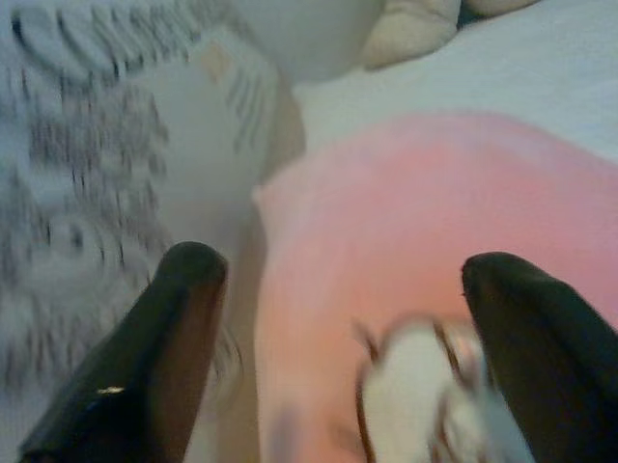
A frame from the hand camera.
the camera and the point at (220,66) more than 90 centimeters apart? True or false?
false
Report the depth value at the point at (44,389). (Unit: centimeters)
17.0 centimeters, roughly.
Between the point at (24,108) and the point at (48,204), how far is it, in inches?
Looks like 2.7 inches.
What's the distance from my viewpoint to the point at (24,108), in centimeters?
The camera is 23.7 centimeters from the point at (24,108).
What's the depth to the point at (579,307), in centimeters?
7.0 centimeters.
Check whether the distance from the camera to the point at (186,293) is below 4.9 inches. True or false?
true
